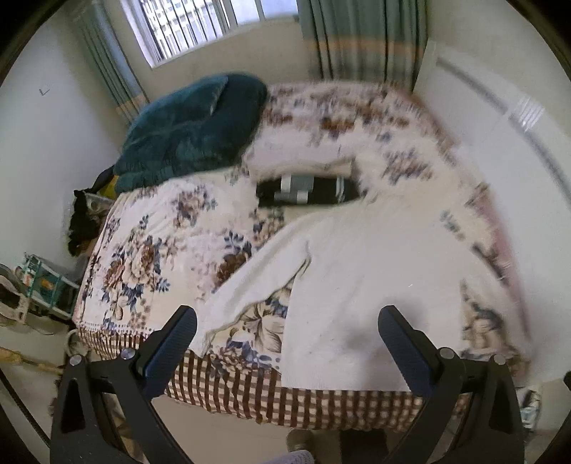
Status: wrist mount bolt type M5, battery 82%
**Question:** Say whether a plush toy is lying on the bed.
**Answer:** No, there is no plush toy on the bed.

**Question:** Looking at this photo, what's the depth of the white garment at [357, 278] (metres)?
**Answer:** 0.531 m

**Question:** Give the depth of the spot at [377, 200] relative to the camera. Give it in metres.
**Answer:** 0.657 m

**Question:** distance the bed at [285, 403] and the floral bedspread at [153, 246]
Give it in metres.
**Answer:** 0.690 m

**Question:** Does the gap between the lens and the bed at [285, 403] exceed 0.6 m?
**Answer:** no

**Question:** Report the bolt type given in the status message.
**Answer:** M5

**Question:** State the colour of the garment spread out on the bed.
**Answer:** The garment is white.

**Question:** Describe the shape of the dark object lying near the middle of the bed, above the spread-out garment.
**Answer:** Elongated and roughly rectangular

